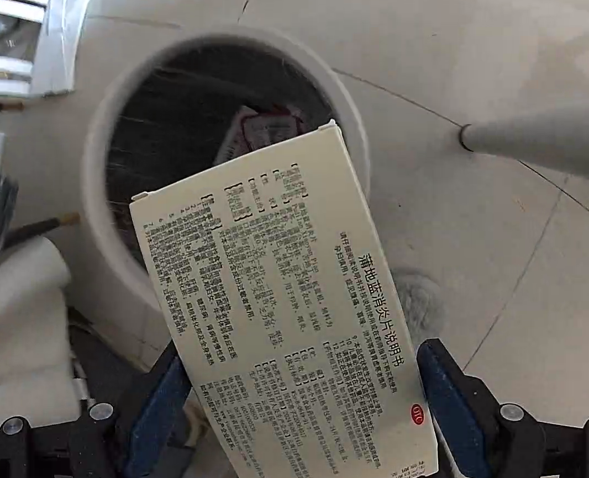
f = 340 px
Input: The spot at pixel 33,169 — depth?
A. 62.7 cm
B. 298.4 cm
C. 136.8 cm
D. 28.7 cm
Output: A
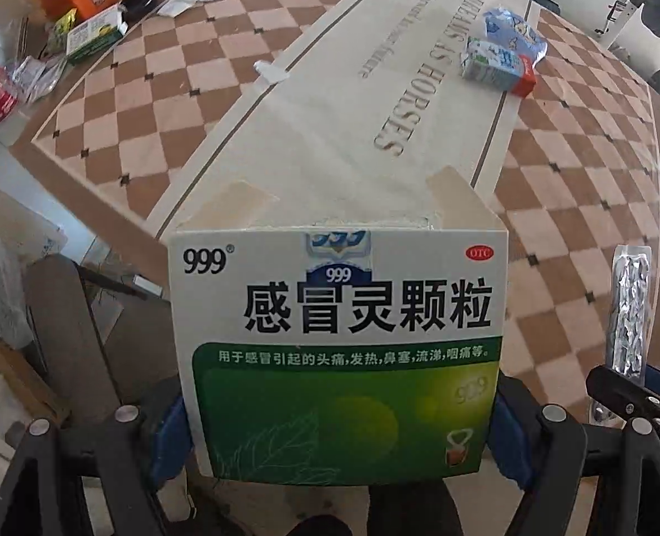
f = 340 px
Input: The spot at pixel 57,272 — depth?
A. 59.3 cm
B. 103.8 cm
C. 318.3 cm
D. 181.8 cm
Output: A
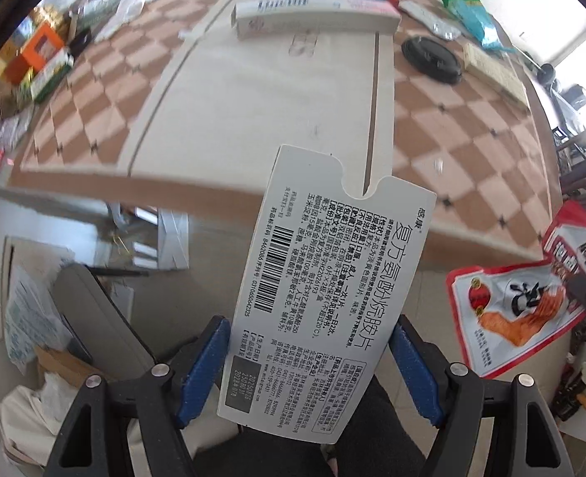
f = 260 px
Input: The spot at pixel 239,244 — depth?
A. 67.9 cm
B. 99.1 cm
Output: B
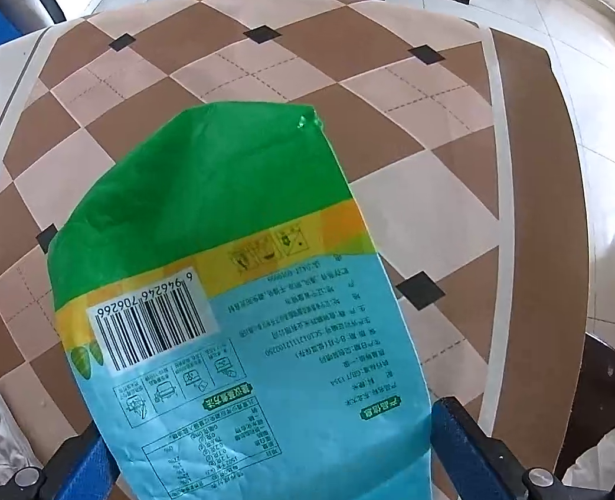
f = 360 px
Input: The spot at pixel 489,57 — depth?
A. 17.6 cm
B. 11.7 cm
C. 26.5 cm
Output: A
